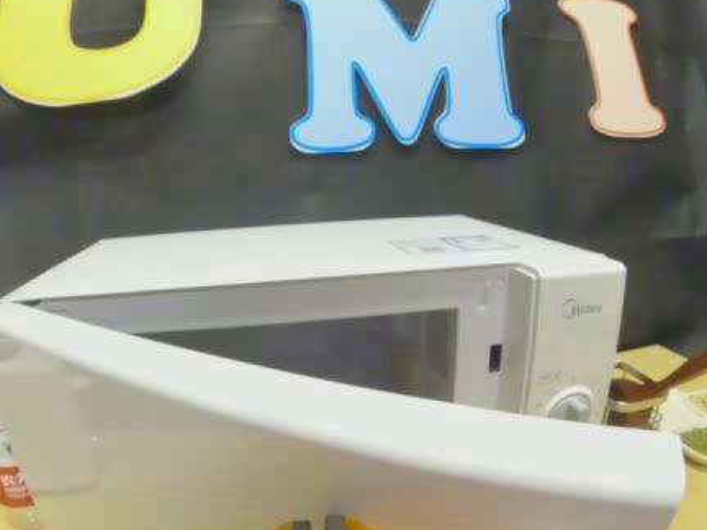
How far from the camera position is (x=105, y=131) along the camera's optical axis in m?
0.612

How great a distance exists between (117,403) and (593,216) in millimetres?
794

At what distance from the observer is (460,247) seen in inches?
15.48

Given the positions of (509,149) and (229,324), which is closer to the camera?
(229,324)

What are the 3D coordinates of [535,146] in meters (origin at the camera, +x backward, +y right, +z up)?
(-0.764, 0.286, 0.210)

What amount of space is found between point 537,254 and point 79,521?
36.7cm

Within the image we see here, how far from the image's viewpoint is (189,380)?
170 millimetres

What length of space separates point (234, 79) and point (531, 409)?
1.900 feet

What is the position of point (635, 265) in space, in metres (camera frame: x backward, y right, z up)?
(-0.812, 0.489, 0.002)

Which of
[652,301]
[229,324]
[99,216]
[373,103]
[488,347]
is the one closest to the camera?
[229,324]

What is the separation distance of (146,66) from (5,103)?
20.4 centimetres

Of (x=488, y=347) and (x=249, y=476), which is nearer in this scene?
(x=249, y=476)

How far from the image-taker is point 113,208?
63.0cm

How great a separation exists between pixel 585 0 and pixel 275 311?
0.877 m

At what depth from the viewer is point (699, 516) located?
0.370m

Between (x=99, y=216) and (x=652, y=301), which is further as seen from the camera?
(x=652, y=301)

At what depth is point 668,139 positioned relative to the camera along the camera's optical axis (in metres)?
0.819

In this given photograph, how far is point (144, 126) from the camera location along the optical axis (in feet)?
2.058

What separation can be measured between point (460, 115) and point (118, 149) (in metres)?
0.483

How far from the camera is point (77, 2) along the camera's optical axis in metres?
0.578

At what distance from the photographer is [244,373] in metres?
0.177

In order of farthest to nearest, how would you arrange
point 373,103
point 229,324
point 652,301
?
point 652,301
point 373,103
point 229,324

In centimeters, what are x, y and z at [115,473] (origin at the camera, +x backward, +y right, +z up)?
(-20.0, -10.6, -10.6)
